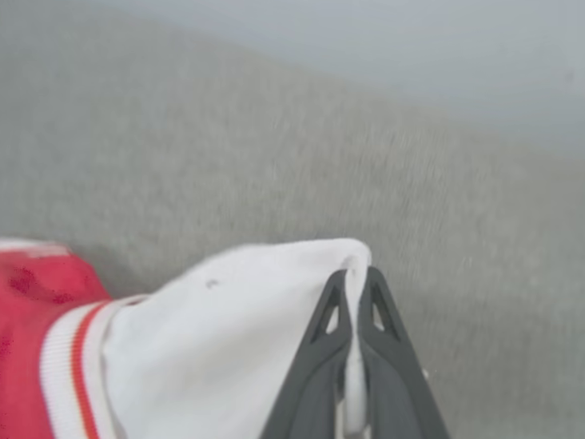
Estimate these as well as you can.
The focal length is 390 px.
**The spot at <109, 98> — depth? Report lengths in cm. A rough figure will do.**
24 centimetres

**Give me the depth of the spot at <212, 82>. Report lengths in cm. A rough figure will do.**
25 centimetres

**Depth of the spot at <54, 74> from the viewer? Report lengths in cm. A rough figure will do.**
25 centimetres

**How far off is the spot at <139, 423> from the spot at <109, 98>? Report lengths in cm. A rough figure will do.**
18 centimetres

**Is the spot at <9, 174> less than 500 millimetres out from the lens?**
yes

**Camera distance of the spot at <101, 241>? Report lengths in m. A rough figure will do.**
0.20 metres

